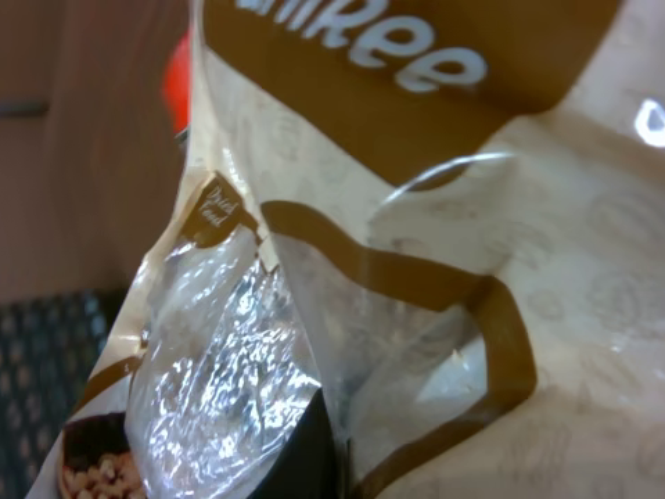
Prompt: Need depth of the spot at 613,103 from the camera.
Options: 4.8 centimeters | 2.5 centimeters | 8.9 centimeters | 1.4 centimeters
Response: 8.9 centimeters

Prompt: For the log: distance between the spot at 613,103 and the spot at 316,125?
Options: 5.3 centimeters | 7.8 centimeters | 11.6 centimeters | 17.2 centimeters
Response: 7.8 centimeters

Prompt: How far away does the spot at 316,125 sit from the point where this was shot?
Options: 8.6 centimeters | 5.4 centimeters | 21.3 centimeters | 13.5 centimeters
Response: 13.5 centimeters

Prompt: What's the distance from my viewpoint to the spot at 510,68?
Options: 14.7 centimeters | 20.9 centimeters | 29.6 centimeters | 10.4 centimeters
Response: 10.4 centimeters

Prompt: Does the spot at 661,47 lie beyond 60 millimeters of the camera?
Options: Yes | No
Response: Yes

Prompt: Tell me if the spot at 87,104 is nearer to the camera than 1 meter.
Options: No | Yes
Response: Yes

